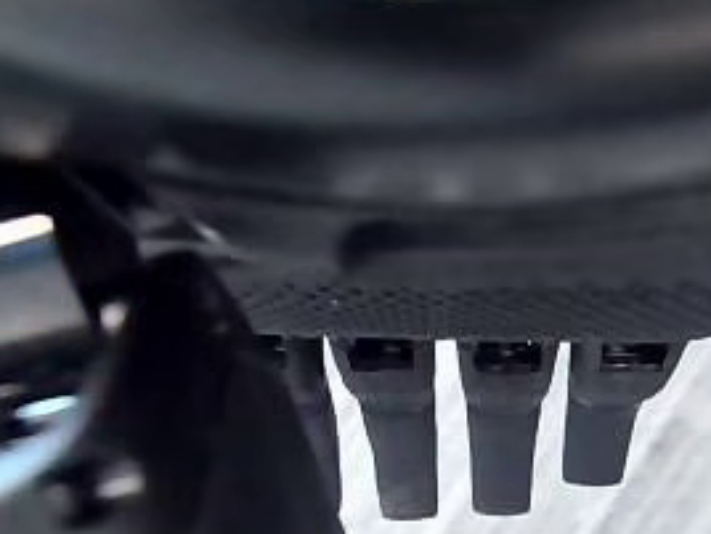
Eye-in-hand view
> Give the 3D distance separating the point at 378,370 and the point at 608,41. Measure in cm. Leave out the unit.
9.3
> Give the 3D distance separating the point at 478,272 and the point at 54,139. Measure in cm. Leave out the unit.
3.4
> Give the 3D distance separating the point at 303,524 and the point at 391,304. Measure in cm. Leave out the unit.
2.5
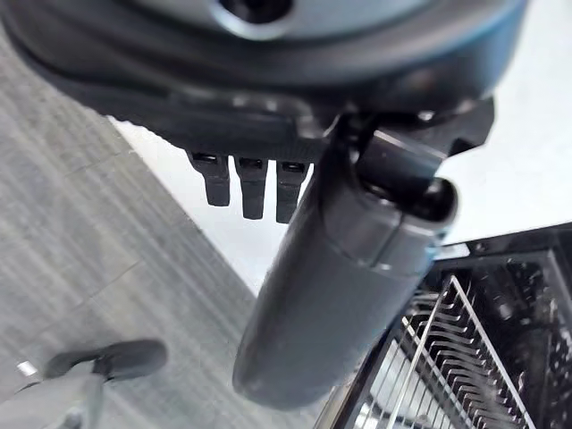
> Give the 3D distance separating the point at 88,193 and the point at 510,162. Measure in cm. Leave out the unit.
69.5
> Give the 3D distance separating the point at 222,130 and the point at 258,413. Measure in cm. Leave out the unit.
77.6
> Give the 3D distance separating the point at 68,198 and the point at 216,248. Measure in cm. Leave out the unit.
31.4
